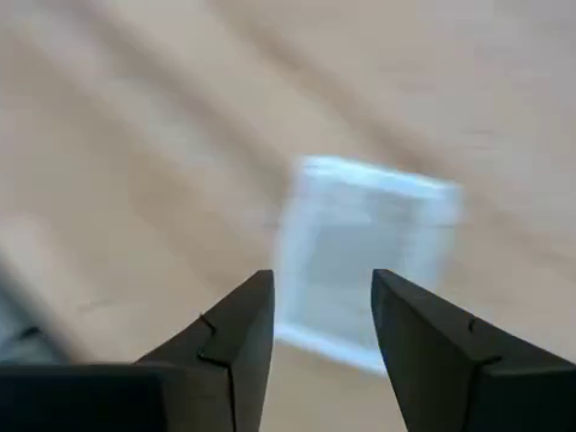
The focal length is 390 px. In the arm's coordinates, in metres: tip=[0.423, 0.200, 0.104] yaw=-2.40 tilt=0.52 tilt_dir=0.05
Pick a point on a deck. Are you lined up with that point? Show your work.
Deck: pixel (360, 245)
Spot straight below the gripper: (379, 251)
Offset right in the image: about -0.009 m
Offset up in the image: about 0.003 m
Image right, in the arm's axes = (cos(yaw), sin(yaw)) = (cos(-2.40), sin(-2.40)) = (-0.737, -0.675)
Image up, in the arm's axes = (-sin(yaw), cos(yaw)) = (0.675, -0.737)
Move = offset right * image right + offset up * image up = -0.009 * (-0.737, -0.675) + 0.003 * (0.675, -0.737) = (0.009, 0.004) m
Goal = tip + move = (0.423, 0.200) + (0.009, 0.004) = (0.432, 0.204) m
Length of the move = sqrt(0.009^2 + 0.004^2) = 0.010 m
Lined up (within 0.02 m)? 0.010 < 0.02, so yes
